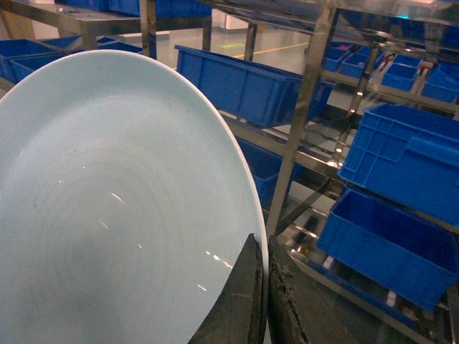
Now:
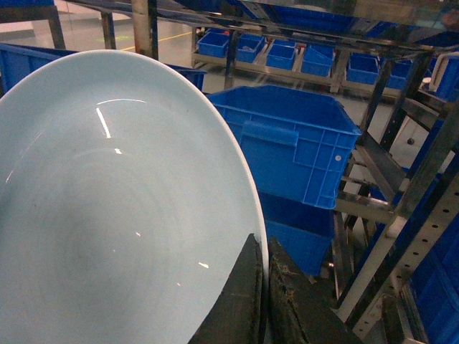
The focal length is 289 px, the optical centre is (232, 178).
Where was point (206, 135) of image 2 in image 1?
moved
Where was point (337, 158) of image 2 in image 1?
out of view
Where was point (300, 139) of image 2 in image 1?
out of view
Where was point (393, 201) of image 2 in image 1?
out of view
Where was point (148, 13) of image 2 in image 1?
[329, 32]
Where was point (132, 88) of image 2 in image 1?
moved
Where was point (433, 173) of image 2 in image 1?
out of view
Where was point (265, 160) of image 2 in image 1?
[423, 176]
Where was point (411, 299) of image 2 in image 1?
out of view
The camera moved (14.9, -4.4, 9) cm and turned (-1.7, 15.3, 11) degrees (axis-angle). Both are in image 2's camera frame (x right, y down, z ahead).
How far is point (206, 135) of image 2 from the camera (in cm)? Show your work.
Match in image 1: it moved, so can't triangulate
Estimated depth ≈ 11.0 cm
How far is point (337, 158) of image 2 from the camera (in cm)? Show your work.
Match in image 1: out of view, so can't triangulate
Estimated depth ≈ 54.5 cm
